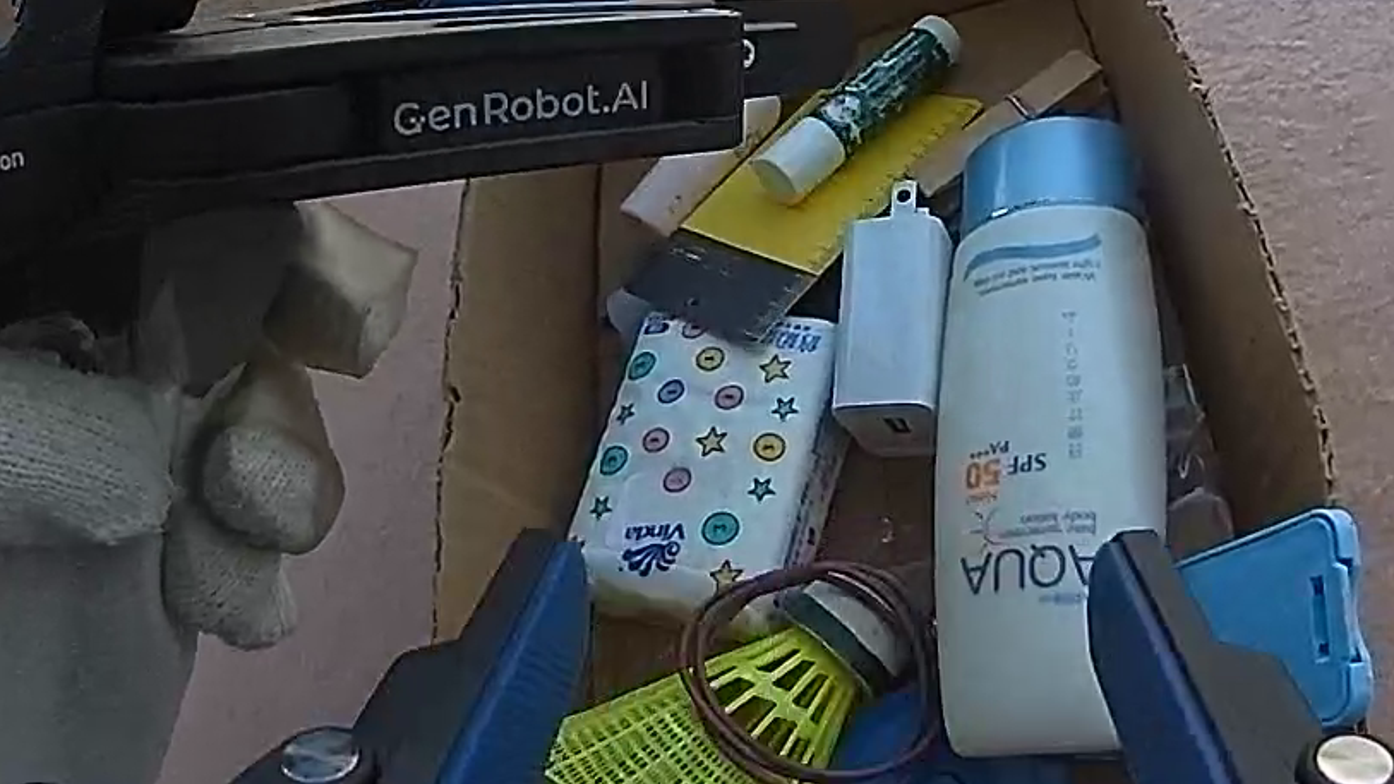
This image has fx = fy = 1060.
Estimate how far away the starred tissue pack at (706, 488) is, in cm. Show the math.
Real size ≈ 6.5 cm
Edges: (675, 620), (742, 344)
Apparent size = √((742 − 675)² + (620 − 344)²) = 284 px
Depth = focal length × real size ÷ apparent size = 1060 × 6.5 ÷ 284 = 24.3 cm
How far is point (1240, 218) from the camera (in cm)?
18.9
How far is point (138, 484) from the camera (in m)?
0.125
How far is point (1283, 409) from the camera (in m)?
0.179
